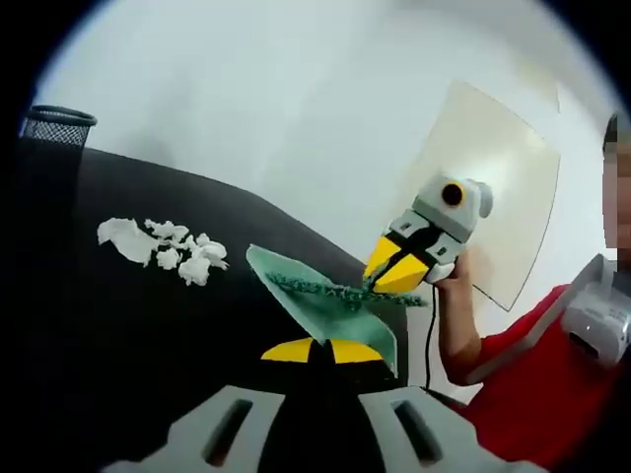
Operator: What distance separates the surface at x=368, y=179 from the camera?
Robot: about 0.704 m
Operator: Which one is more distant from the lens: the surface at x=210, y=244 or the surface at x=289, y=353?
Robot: the surface at x=210, y=244
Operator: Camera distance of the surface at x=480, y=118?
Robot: about 0.520 m
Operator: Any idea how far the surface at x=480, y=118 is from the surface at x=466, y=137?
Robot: about 0.127 m
